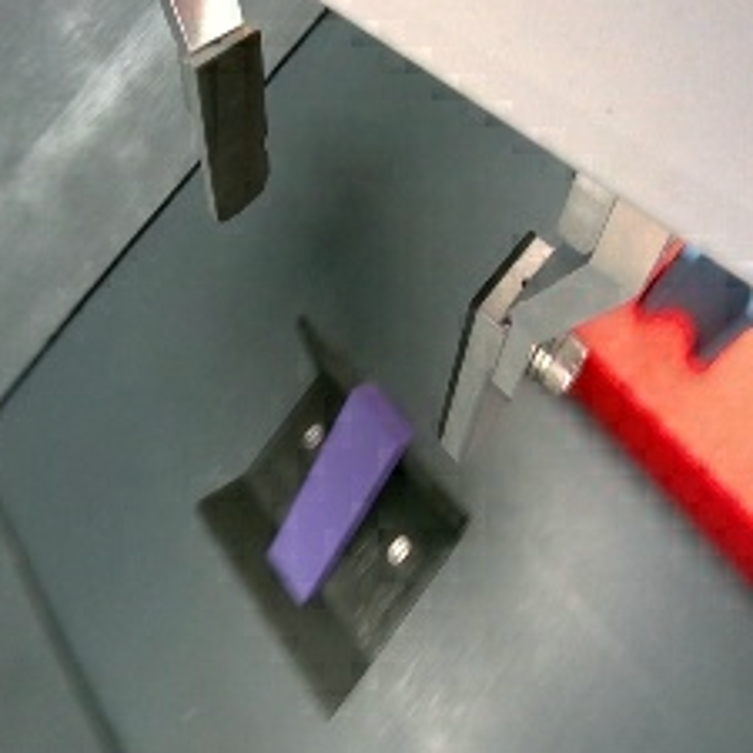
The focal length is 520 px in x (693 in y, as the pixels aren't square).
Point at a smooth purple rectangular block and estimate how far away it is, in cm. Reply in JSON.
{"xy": [366, 436], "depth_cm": 26.3}
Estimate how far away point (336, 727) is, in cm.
30.8
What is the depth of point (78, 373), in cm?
39.6
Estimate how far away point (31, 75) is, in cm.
36.3
